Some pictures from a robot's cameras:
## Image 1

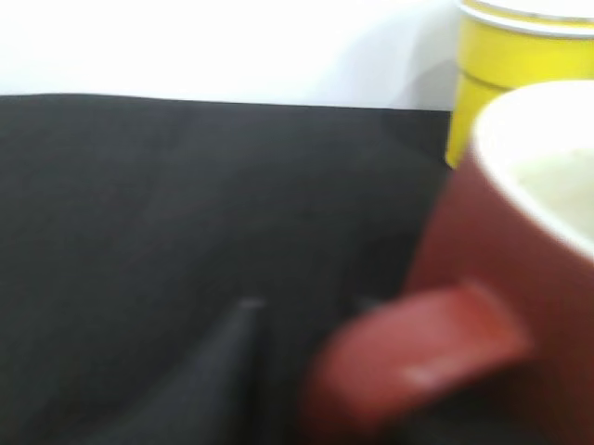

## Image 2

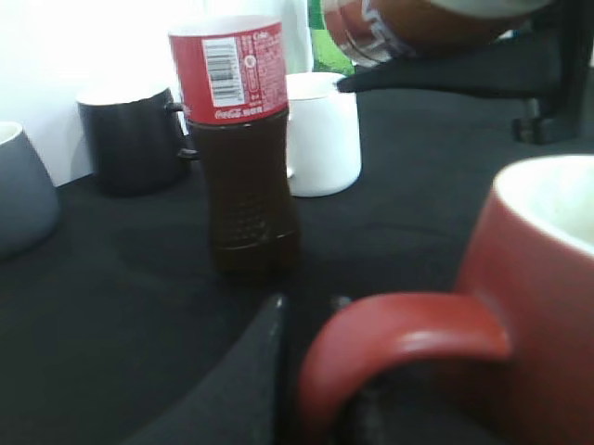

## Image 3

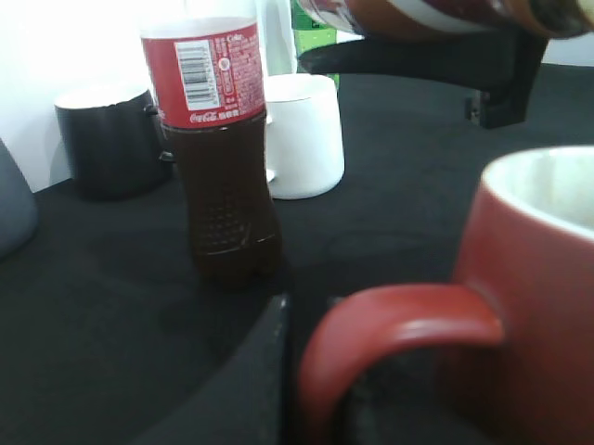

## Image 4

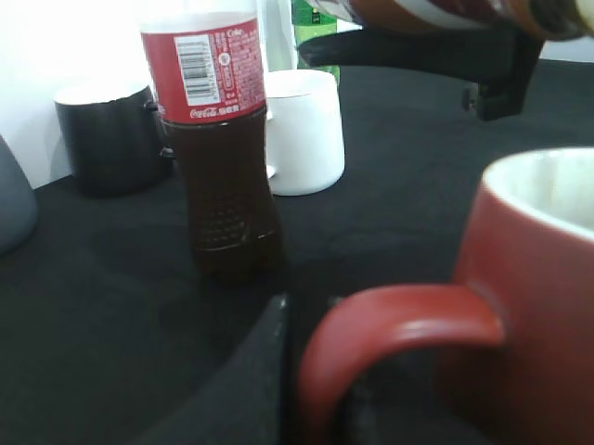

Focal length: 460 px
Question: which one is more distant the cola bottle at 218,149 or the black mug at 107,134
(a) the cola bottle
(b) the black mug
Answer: (b) the black mug

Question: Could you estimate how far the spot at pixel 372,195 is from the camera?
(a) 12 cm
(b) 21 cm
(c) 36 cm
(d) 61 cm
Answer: (c) 36 cm

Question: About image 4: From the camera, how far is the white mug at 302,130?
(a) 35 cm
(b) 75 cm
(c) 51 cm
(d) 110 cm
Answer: (a) 35 cm

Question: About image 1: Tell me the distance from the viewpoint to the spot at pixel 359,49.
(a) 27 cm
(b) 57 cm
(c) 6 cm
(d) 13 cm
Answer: (a) 27 cm

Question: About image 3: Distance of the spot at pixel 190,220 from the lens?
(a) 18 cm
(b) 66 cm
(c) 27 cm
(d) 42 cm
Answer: (c) 27 cm

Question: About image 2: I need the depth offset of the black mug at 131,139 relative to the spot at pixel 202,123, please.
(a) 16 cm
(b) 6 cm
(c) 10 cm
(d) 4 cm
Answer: (a) 16 cm

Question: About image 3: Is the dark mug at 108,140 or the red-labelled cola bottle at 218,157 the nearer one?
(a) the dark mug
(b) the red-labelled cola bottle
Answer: (b) the red-labelled cola bottle

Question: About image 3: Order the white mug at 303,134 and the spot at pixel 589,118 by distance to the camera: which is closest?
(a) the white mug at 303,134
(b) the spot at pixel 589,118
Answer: (a) the white mug at 303,134

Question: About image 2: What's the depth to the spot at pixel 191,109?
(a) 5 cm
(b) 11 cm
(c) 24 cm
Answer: (c) 24 cm

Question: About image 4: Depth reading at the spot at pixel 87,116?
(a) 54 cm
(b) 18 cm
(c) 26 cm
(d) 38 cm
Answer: (d) 38 cm

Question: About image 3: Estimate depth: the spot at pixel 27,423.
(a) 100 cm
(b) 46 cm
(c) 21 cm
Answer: (c) 21 cm

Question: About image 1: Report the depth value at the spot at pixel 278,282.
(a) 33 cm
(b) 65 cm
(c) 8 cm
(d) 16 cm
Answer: (d) 16 cm

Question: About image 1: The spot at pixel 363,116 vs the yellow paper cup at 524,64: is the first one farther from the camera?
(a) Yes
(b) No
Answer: (a) Yes

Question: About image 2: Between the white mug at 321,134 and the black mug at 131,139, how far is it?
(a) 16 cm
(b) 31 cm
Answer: (a) 16 cm

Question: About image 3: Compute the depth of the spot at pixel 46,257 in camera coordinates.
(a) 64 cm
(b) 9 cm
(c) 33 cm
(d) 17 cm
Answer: (c) 33 cm

